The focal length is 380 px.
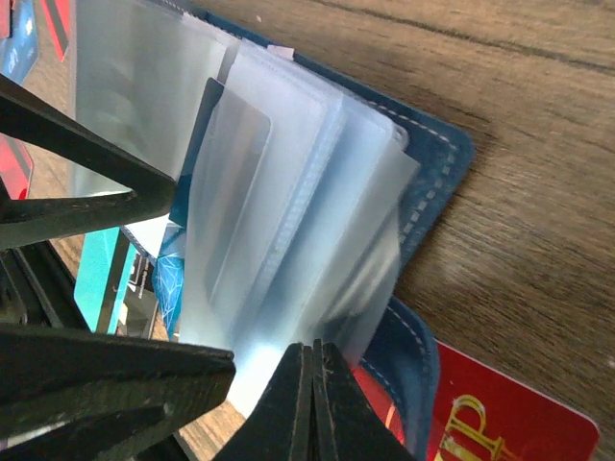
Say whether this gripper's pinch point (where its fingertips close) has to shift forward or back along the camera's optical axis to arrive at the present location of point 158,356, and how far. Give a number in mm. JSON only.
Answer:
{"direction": "back", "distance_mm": 23}

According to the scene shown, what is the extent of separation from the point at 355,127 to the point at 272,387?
5.3cm

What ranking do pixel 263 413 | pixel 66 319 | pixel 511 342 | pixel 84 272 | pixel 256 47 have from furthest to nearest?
1. pixel 66 319
2. pixel 84 272
3. pixel 256 47
4. pixel 511 342
5. pixel 263 413

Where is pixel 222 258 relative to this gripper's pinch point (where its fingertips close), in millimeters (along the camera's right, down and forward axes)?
(-25, -26, 11)

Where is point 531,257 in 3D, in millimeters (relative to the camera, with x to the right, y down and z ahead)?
(47, 6, 77)

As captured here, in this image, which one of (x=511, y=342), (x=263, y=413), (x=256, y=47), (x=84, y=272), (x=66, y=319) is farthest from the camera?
(x=66, y=319)

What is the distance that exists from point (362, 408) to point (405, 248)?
1.56 inches

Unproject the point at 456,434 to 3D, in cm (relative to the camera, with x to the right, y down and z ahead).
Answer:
(3.6, 4.8, 8.8)

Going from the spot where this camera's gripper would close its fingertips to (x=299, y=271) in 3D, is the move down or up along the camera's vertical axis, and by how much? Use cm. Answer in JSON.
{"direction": "up", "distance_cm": 2.5}

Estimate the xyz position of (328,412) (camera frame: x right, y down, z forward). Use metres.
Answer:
(0.004, 0.030, 0.062)

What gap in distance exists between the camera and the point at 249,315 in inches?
3.96

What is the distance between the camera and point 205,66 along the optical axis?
11.8cm

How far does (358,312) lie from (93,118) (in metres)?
0.135

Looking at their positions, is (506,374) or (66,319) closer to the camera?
(506,374)

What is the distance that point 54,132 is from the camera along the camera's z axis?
0.118m

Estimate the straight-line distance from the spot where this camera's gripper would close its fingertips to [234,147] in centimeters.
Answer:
6.2

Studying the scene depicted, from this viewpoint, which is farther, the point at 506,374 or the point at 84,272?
the point at 84,272

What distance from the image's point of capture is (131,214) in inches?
5.69

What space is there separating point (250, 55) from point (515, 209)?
7.9 cm

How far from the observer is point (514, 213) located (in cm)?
7.9

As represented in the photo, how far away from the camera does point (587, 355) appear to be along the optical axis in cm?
7.2

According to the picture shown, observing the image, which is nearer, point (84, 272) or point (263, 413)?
point (263, 413)

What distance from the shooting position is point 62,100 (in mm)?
230

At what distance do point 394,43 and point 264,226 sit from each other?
0.184 feet

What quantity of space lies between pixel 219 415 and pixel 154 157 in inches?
4.14

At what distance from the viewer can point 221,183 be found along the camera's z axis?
107 mm

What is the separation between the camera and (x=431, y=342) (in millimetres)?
89
